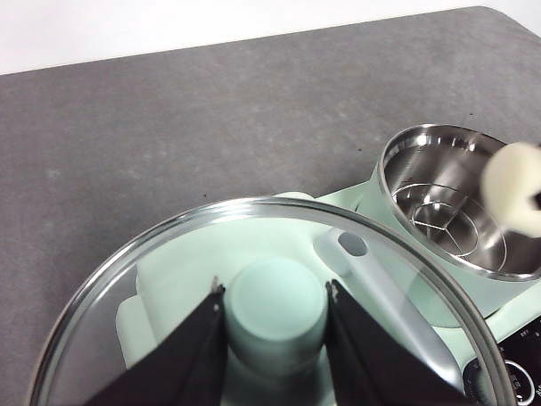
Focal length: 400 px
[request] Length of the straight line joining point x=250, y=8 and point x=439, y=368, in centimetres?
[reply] Approx. 59.5 centimetres
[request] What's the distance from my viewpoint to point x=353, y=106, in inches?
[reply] Approx. 23.8 inches
